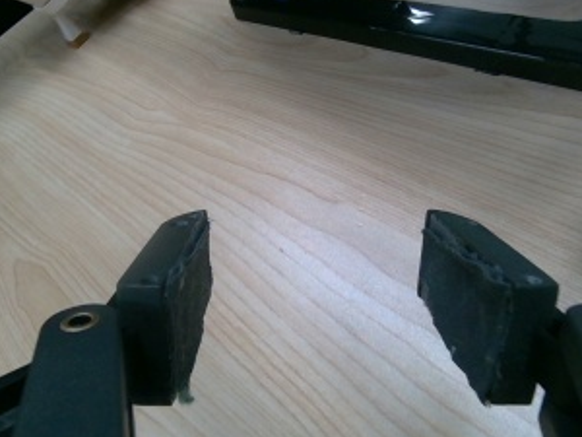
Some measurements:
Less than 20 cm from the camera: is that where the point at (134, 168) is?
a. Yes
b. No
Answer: b
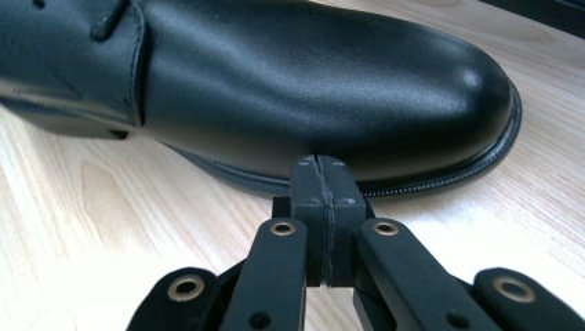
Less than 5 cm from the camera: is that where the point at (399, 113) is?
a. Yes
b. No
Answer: b
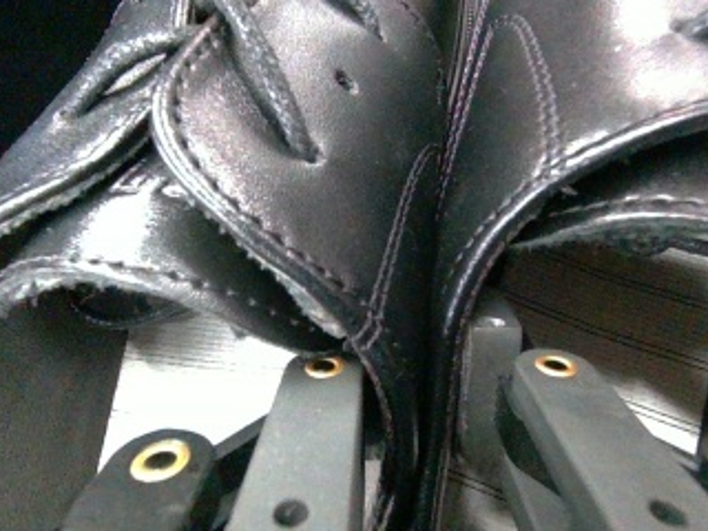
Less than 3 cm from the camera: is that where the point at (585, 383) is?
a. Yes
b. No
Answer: b
